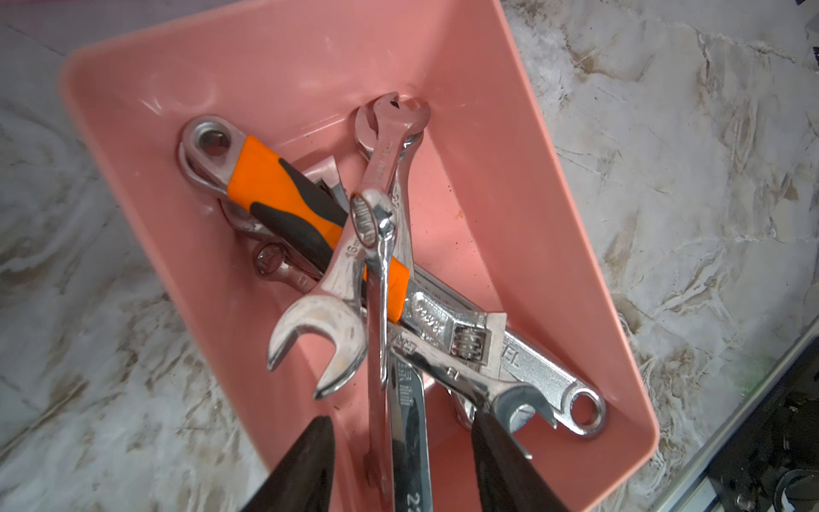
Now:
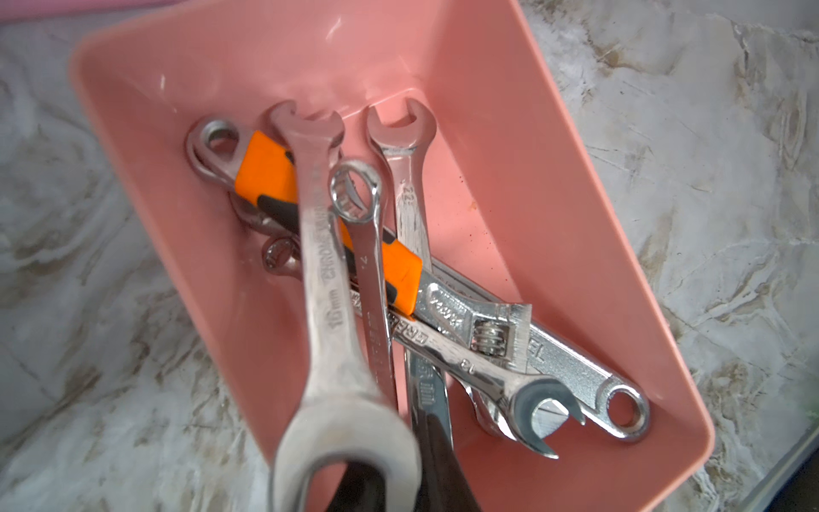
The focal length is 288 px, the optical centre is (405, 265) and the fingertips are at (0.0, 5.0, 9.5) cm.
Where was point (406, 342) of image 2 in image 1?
[394, 349]
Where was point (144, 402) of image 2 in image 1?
[135, 408]
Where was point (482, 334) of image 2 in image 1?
[461, 340]
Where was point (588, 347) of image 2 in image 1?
[555, 351]
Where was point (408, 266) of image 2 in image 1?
[397, 276]
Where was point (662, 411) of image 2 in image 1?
[616, 411]
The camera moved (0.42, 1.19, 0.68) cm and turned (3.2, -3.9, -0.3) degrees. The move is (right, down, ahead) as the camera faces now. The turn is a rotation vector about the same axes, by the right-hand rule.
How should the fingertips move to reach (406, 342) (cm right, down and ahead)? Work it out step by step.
Same point in image 1: (394, 349)
Lens distortion: small, but non-square pixels can throw off triangulation
Depth ≈ 12.4 cm
Right of the camera ≈ 0.1 cm
Down from the camera ≈ 3.1 cm
Offset = (right, down, depth) − fingertips = (0.1, 3.1, 12.4) − (0.0, 5.0, 9.5) = (0.1, -1.9, 2.9) cm
Between the fingers? no
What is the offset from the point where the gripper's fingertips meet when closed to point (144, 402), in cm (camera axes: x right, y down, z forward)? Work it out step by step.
Same point in image 1: (135, 408)
Lens distortion: small
With the camera's turn undone = (135, 408) rotated by (-3.2, 3.9, 0.3) degrees = (162, 418)
Parallax in x = 162 − 144 = 18 px
Pixels from centre = 162 − 405 = -243 px
Depth = (focal length × move right − pixels from centre × move ahead) ÷ parallax = (288 × 0.42 − (-243) × 0.68) ÷ 18 = (120.96 − (-165.24)) ÷ 18 = 286.2 ÷ 18 = 15.9 cm
Right of the camera ≈ -14.4 cm
Down from the camera ≈ 7.1 cm
Offset = (right, down, depth) − fingertips = (-14.4, 7.1, 15.9) − (0.0, 5.0, 9.5) = (-14.4, 2.1, 6.4) cm
Between the fingers? no
